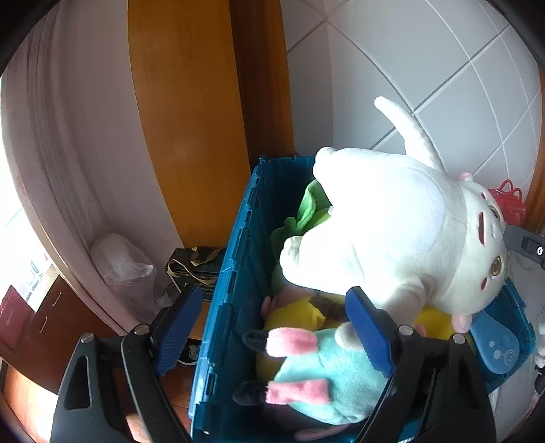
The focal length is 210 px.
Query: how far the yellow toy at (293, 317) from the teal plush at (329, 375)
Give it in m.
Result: 0.115 meters
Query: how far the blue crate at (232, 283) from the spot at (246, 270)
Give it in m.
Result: 0.041 meters
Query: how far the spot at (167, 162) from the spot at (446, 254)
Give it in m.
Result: 0.650 meters
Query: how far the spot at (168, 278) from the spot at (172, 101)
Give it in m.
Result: 0.938 meters
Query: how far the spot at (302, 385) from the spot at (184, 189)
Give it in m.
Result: 0.612 meters
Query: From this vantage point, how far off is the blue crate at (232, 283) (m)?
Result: 0.215 meters
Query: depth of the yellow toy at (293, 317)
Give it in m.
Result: 0.221 meters
